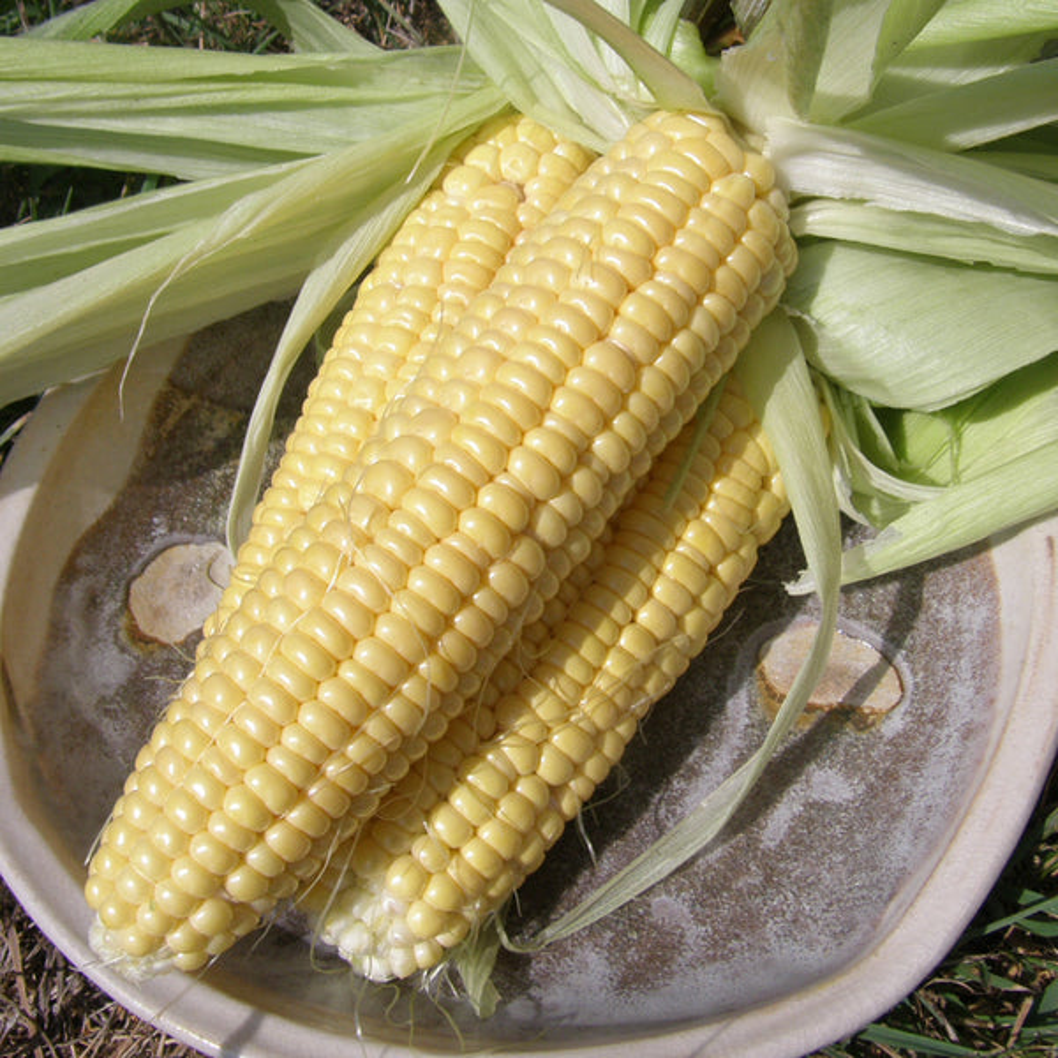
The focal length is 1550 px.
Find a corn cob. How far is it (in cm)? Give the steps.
Pixel: (439, 538)
Edge pixels: (115, 954), (743, 150)
Span in pixels = sqrt((743 - 115)**2 + (954 - 150)**2) = 1020 px
Real span ~ 18.5 cm
Distance from the camera = focal length * real span / span in pixels = 1550 * 18.5 / 1020 = 28.1 cm
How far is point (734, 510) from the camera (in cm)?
32.4
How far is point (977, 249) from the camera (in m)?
0.307
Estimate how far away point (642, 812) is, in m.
0.358
